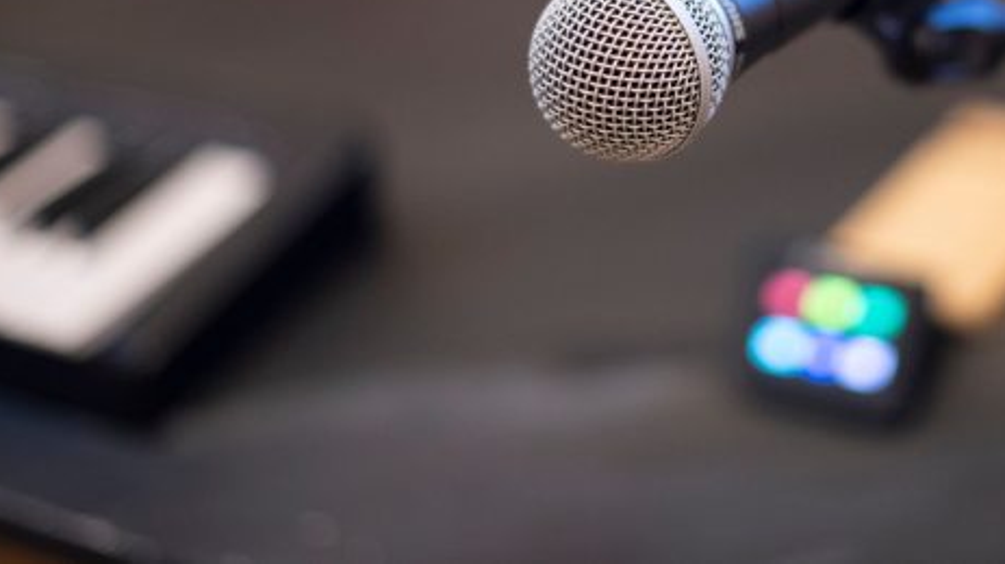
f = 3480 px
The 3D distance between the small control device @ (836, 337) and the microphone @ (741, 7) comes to 25 cm.
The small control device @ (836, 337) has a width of 6 cm.
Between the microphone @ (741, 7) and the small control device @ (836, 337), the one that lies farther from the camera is the small control device.
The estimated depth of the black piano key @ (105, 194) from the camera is 121 cm.
